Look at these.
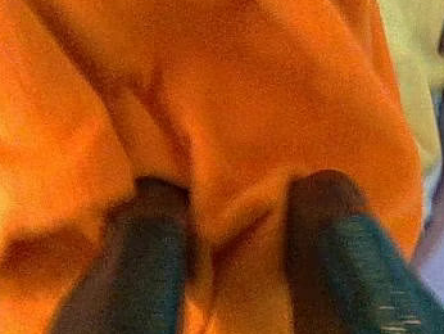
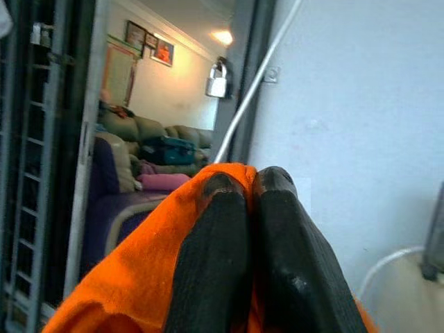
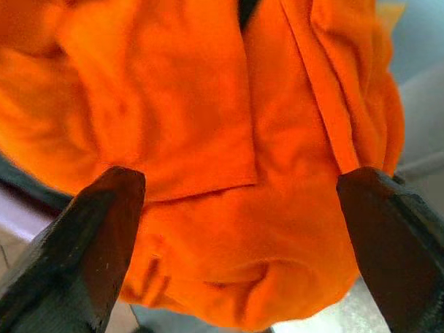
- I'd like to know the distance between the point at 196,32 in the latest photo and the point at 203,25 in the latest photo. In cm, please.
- My estimate is 0.5 centimeters.
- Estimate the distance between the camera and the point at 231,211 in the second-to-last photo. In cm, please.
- 6.9 centimeters from the camera.
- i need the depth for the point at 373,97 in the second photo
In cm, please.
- It's roughly 54.5 centimeters from the lens.
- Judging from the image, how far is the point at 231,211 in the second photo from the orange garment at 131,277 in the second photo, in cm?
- The distance is about 3.4 centimeters.
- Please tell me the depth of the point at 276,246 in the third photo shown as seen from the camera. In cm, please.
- The point at 276,246 in the third photo shown sits about 14.0 centimeters away.
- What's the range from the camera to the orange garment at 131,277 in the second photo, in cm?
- The orange garment at 131,277 in the second photo sits about 7.6 centimeters away.
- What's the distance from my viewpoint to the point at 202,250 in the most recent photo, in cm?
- I'd say 13.9 centimeters.
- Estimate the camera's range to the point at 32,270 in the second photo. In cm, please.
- 102.8 centimeters, roughly.
